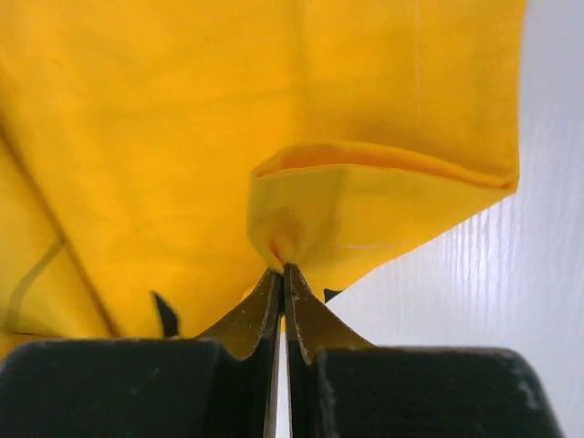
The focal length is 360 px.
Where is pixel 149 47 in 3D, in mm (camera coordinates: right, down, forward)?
(-70, -86, 175)

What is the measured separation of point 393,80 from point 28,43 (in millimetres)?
187

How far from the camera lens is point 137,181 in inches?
8.02

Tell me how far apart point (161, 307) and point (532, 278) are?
22.1 centimetres

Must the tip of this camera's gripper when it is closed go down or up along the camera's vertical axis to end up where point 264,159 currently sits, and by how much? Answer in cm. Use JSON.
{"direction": "up", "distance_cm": 5.3}

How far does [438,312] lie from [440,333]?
0.015 metres

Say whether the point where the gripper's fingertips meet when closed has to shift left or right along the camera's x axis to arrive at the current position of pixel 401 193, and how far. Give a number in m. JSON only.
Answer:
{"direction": "right", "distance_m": 0.055}

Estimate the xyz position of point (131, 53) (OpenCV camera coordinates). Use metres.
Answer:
(-0.080, -0.084, 0.177)

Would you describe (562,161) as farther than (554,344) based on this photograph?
No

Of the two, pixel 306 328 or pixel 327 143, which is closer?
pixel 306 328

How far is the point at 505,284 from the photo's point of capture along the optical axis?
0.622 feet

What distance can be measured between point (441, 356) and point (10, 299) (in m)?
0.295

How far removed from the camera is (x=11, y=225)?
220 mm

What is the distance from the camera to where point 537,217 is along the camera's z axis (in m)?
0.174

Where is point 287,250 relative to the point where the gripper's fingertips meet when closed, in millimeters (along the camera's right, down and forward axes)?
(2, -8, 5)

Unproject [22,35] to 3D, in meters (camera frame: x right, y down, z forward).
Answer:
(-0.139, -0.097, 0.183)

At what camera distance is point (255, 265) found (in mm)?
209

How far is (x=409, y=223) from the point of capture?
17.6cm

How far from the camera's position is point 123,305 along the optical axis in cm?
24.2

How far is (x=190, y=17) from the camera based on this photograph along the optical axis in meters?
0.167

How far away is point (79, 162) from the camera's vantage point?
0.206m

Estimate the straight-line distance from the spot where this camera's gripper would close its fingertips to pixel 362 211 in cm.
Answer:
4.9

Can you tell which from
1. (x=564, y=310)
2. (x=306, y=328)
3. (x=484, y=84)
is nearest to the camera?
(x=306, y=328)

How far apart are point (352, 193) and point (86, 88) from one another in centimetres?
15.2

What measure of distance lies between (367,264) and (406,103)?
0.267ft

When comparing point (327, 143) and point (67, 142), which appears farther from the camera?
point (67, 142)

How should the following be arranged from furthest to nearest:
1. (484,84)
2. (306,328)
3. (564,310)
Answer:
(564,310) → (484,84) → (306,328)
